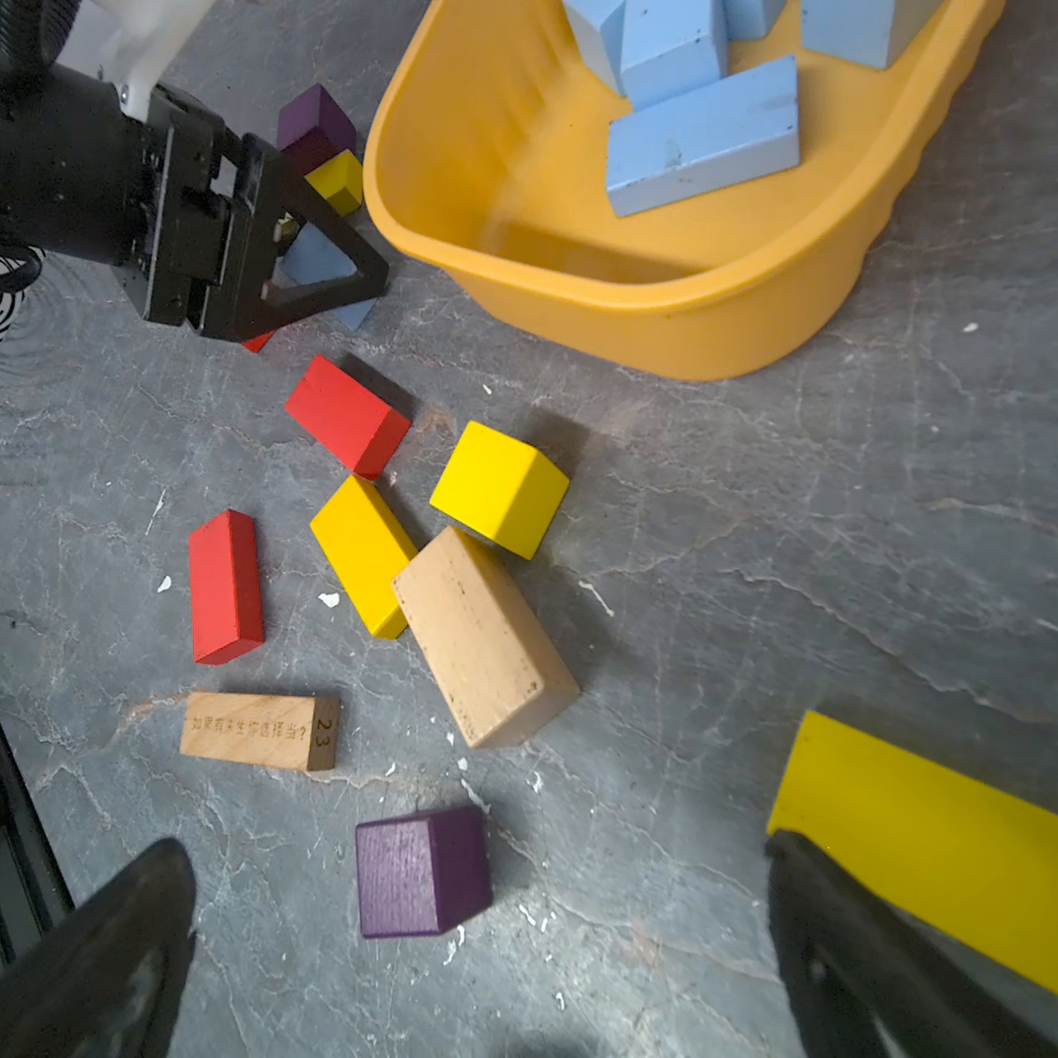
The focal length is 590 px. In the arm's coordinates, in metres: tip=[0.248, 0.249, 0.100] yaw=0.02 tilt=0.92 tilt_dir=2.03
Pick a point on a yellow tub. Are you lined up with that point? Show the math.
Yellow tub: at (692, 288)
Going straight down, the gripper lands at: (632, 814)
Gap right in the picture ≈ 0.039 m
Gap up in the picture ≈ 0.107 m
Picture right, in the arm's axes = (cos(yaw), sin(yaw)) = (cos(0.02), sin(0.02)) = (1.000, 0.020)
Picture up, in the arm's axes = (-sin(yaw), cos(yaw)) = (-0.020, 1.000)
Move = gap right × picture right + gap up × picture up = 0.039 × (1.000, 0.020) + 0.107 × (-0.020, 1.000) = (0.037, 0.108) m
Goal = tip + move = (0.248, 0.249) + (0.037, 0.108) = (0.285, 0.357) m
Length of the move = √(0.037² + 0.108²) = 0.114 m
Lined up (within 0.02 m)? 0.114 ≥ 0.02, so no
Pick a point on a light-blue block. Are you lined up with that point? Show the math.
Light-blue block: at (716, 137)
Going straight down, the gripper lands at: (632, 814)
Gap right in the picture ≈ 0.048 m
Gap up in the picture ≈ 0.191 m
Picture right, in the arm's axes = (cos(yaw), sin(yaw)) = (cos(0.02), sin(0.02)) = (1.000, 0.020)
Picture up, in the arm's axes = (-sin(yaw), cos(yaw)) = (-0.020, 1.000)
Move = gap right × picture right + gap up × picture up = 0.048 × (1.000, 0.020) + 0.191 × (-0.020, 1.000) = (0.044, 0.192) m
Goal = tip + move = (0.248, 0.249) + (0.044, 0.192) = (0.292, 0.441) m
Length of the move = √(0.044² + 0.192²) = 0.197 m
Lined up (within 0.02 m)? 0.197 ≥ 0.02, so no
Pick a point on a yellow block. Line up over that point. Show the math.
Yellow block: at (1016, 879)
Going straight down, the gripper lands at: (632, 814)
Gap right in the picture ≈ 0.081 m
Gap up in the picture ≈ -0.006 m
Picture right, in the arm's axes = (cos(yaw), sin(yaw)) = (cos(0.02), sin(0.02)) = (1.000, 0.020)
Picture up, in the arm's axes = (-sin(yaw), cos(yaw)) = (-0.020, 1.000)
Move = gap right × picture right + gap up × picture up = 0.081 × (1.000, 0.020) + (-0.006) × (-0.020, 1.000) = (0.081, -0.004) m
Goal = tip + move = (0.248, 0.249) + (0.081, -0.004) = (0.329, 0.245) m
Length of the move = √(0.081² + (-0.004)²) = 0.081 m
Lined up before the move (within 0.02 m)? 0.081 ≥ 0.02, so no
